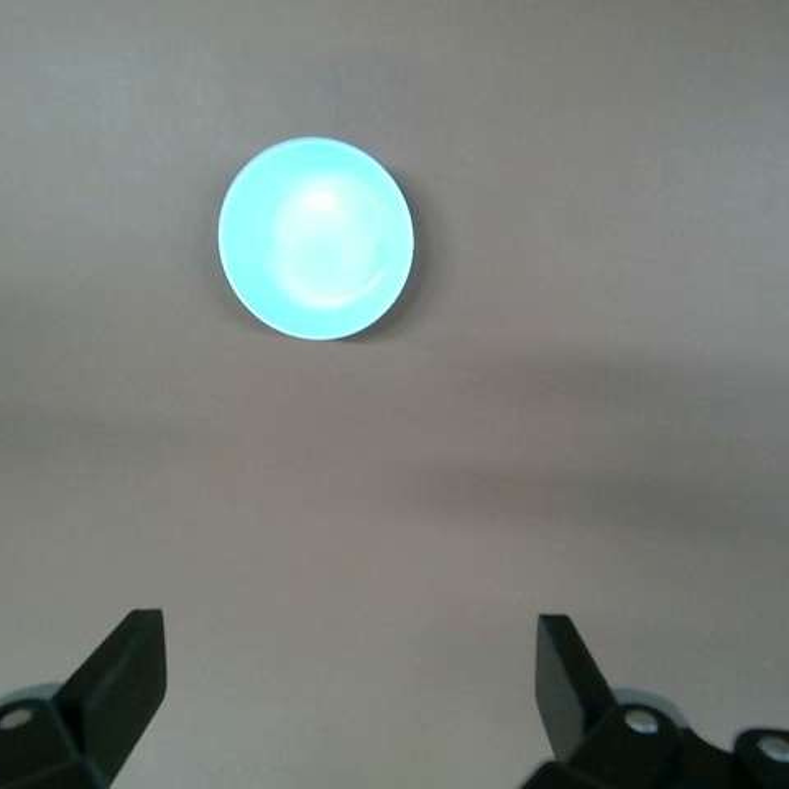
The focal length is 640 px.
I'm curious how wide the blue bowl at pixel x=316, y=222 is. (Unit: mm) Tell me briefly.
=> For the blue bowl at pixel x=316, y=222, the width is 123 mm.
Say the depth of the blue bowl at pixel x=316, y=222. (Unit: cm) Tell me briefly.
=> The z-distance from the camera to the blue bowl at pixel x=316, y=222 is 42.3 cm.
